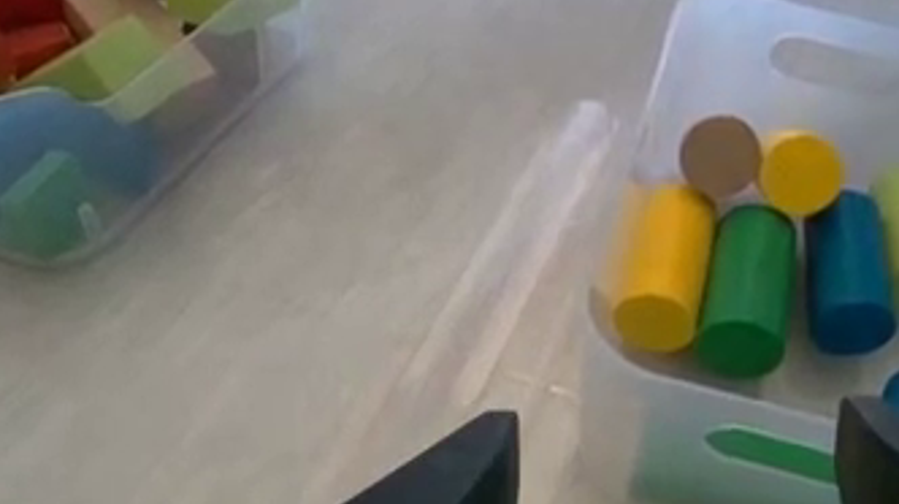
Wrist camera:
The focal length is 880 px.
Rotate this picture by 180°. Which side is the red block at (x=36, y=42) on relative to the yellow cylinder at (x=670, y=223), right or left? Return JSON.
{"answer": "right"}
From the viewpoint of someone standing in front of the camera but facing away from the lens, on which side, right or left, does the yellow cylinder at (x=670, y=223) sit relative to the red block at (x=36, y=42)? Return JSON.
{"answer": "right"}
